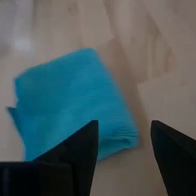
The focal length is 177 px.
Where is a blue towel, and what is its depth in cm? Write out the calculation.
Location: (70, 103)
Edges: (18, 131), (120, 93)
Size in the image = √((120 - 18)² + (131 - 93)²) = 109 px
True size ≈ 10.7 cm
Distance = focal length · true size / size in the image = 177 · 10.7 / 109 = 17.4 cm
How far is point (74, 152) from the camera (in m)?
0.065
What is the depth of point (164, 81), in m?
0.177
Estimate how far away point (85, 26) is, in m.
0.265
